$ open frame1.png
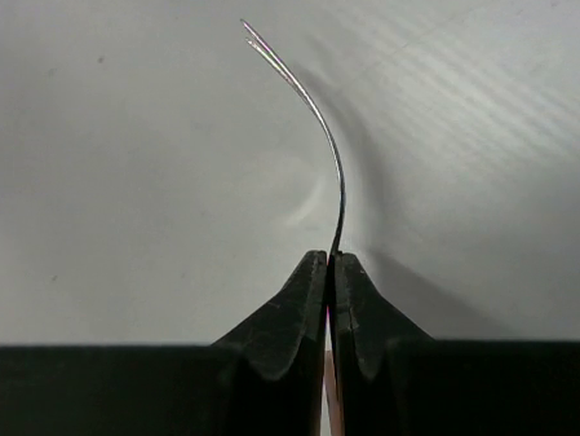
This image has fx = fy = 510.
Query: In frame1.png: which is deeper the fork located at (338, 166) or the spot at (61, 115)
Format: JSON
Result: {"value": "spot at (61, 115)"}
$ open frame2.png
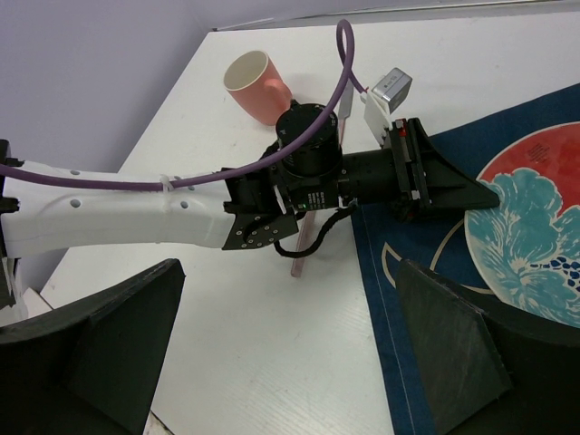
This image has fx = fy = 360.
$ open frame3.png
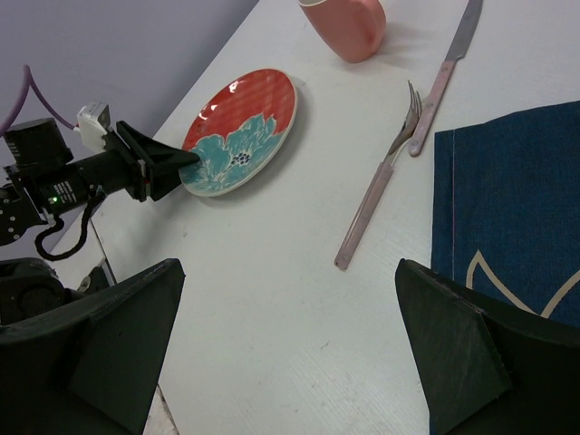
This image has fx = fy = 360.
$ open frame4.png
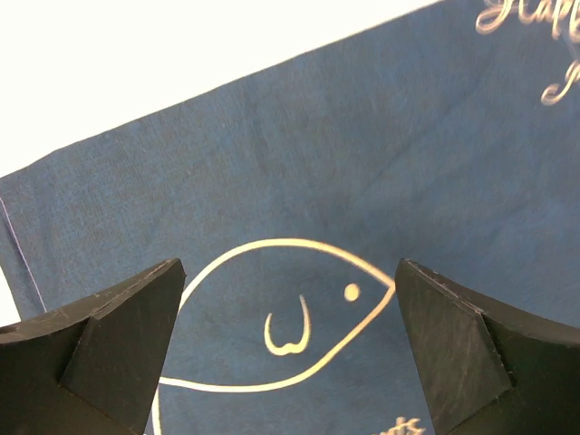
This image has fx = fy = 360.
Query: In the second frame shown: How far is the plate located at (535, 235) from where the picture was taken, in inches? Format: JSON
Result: {"value_in": 13.7}
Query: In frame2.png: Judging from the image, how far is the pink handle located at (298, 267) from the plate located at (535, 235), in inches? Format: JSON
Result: {"value_in": 10.3}
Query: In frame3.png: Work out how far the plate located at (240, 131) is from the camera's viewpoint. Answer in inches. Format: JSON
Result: {"value_in": 20.7}
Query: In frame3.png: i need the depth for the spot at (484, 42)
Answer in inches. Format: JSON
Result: {"value_in": 14.5}
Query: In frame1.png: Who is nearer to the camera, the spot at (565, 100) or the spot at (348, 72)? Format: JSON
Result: {"value": "spot at (565, 100)"}
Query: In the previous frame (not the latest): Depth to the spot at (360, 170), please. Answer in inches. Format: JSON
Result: {"value_in": 15.2}
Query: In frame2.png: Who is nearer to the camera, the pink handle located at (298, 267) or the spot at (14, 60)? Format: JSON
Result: {"value": "pink handle located at (298, 267)"}
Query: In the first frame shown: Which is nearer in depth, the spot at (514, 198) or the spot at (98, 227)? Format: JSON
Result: {"value": "spot at (514, 198)"}
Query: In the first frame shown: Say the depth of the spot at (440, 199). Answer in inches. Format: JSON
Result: {"value_in": 6.3}
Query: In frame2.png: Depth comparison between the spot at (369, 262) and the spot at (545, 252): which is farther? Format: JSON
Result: {"value": "spot at (369, 262)"}
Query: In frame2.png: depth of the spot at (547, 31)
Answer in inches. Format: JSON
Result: {"value_in": 17.8}
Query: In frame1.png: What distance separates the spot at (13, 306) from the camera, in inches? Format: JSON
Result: {"value_in": 9.9}
